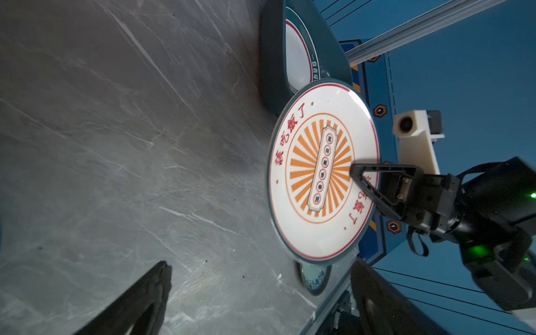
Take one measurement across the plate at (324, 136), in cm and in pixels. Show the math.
Actual size ≈ 17.4 cm
Edge pixels: (310, 263), (333, 79)
Size in pixels = √((333 - 310)² + (263 - 79)²) = 185 px
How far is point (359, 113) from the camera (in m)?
0.219
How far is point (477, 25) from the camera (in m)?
0.531
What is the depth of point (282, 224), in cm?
16.7
